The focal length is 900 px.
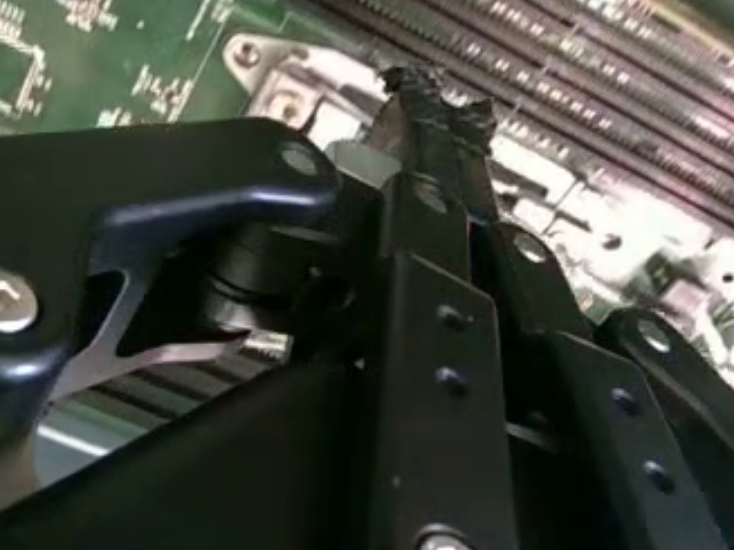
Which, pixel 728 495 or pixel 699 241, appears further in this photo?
pixel 699 241

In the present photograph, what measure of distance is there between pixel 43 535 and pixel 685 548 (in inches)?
2.01

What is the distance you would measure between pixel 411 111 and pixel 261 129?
0.128ft

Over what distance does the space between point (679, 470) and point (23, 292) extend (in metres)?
0.062

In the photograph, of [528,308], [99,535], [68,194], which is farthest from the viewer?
[528,308]

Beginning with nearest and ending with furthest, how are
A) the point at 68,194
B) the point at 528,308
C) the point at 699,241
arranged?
1. the point at 68,194
2. the point at 528,308
3. the point at 699,241

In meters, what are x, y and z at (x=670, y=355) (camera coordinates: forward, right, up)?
(0.116, 0.039, -0.010)

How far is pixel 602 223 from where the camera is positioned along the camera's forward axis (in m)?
0.204

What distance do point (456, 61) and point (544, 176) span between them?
3.5cm

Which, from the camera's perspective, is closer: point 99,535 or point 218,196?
point 99,535

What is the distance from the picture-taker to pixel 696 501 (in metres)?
0.083

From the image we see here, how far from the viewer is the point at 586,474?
8.5 cm

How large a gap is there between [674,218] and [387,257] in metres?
0.125

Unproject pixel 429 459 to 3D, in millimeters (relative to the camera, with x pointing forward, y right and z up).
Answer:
(73, 5, -15)

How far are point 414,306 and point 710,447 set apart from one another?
41mm

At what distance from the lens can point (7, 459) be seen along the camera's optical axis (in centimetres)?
7.4

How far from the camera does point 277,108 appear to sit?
0.182 meters

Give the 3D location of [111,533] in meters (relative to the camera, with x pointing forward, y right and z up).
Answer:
(0.063, -0.018, -0.018)

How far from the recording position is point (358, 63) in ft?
0.593

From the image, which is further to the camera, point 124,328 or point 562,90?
point 562,90

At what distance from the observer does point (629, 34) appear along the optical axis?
0.574 ft

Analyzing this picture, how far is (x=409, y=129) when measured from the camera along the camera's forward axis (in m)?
0.141

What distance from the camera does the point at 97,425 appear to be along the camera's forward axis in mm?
244
